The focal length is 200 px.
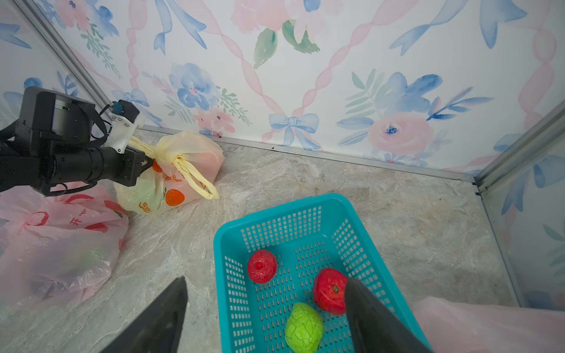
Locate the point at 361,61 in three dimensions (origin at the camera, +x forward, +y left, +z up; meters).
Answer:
(0.411, -0.189, 0.223)

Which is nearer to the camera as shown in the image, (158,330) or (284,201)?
(158,330)

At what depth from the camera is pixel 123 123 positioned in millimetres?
377

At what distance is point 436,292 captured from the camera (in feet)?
1.25

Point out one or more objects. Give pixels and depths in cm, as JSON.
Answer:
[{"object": "knotted yellow plastic bag", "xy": [183, 159], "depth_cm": 46.6}, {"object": "teal basket", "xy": [275, 210], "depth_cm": 38.8}, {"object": "pink plastic bag", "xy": [55, 244], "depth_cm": 37.5}]

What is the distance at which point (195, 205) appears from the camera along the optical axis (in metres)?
0.53

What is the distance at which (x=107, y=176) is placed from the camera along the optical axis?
1.173 ft

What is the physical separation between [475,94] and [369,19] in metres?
0.26

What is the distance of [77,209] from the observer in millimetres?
398

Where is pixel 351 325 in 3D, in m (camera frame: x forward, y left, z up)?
(0.089, -0.036, -0.062)

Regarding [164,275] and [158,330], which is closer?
[158,330]

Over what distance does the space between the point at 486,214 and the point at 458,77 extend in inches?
12.63

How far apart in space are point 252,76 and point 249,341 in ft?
1.71

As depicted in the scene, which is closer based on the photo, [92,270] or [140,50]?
[92,270]

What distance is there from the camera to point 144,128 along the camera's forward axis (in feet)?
2.43

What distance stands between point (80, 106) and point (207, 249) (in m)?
0.33

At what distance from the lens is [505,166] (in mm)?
454

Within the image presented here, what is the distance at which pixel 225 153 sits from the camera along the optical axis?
0.63m
